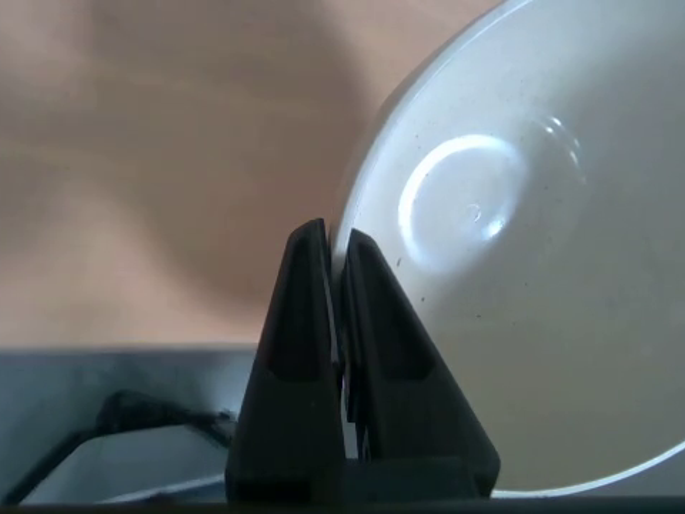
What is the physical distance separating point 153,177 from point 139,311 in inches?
1.83

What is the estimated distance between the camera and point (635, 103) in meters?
0.149

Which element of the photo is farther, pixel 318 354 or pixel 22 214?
pixel 22 214

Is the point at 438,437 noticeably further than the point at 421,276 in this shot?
No

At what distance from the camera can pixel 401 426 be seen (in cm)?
6.8

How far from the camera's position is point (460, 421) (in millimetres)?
70

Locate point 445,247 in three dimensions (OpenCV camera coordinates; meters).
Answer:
(0.035, -0.003, 0.163)

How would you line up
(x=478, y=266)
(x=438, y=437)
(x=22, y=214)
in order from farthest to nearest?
(x=478, y=266) → (x=22, y=214) → (x=438, y=437)

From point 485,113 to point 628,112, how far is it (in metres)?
0.045

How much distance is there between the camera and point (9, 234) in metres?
0.127

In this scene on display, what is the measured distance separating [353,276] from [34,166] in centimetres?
10.7

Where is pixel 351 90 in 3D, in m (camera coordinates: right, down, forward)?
(0.004, -0.076, 0.214)

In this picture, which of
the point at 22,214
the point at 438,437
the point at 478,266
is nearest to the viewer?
the point at 438,437

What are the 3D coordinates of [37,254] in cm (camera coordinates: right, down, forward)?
(-9.2, -0.1, 13.2)

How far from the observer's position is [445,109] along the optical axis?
136mm

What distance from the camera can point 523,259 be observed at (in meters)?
0.171

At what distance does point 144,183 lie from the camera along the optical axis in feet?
0.503

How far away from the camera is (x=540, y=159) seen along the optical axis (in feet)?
0.527

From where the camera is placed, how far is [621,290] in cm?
16.7

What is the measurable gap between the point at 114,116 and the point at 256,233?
2.58 inches

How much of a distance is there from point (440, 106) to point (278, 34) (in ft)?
0.294

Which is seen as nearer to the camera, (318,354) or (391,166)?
(318,354)

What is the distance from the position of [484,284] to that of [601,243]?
0.136 ft
